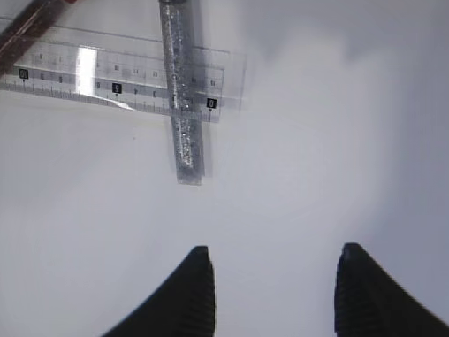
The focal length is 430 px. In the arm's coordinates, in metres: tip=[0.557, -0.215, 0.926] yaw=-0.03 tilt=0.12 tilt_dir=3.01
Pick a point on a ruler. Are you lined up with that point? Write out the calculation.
Ruler: at (87, 72)
Spot straight below the gripper: (295, 118)
Error right in the image ≈ -0.109 m
Error up in the image ≈ 0.024 m
Image right, in the arm's axes = (cos(yaw), sin(yaw)) = (cos(-0.03), sin(-0.03)) = (1.000, -0.030)
Image up, in the arm's axes = (-sin(yaw), cos(yaw)) = (0.030, 1.000)
Move = error right × image right + error up × image up = -0.109 × (1.000, -0.030) + 0.024 × (0.030, 1.000) = (-0.108, 0.027) m
Target = tip + move = (0.557, -0.215) + (-0.108, 0.027) = (0.449, -0.188) m
Distance to move = √((-0.108)² + 0.027²) = 0.111 m
Lined up (within 0.02 m)? 0.111 ≥ 0.02, so no
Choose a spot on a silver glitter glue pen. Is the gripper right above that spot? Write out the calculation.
Silver glitter glue pen: at (175, 23)
Spot straight below the gripper: (295, 118)
Error right in the image ≈ -0.061 m
Error up in the image ≈ 0.049 m
Image right, in the arm's axes = (cos(yaw), sin(yaw)) = (cos(-0.03), sin(-0.03)) = (1.000, -0.030)
Image up, in the arm's axes = (-sin(yaw), cos(yaw)) = (0.030, 1.000)
Move = error right × image right + error up × image up = -0.061 × (1.000, -0.030) + 0.049 × (0.030, 1.000) = (-0.060, 0.051) m
Target = tip + move = (0.557, -0.215) + (-0.060, 0.051) = (0.497, -0.164) m
Distance to move = √((-0.060)² + 0.051²) = 0.079 m
Lined up (within 0.02 m)? 0.079 ≥ 0.02, so no
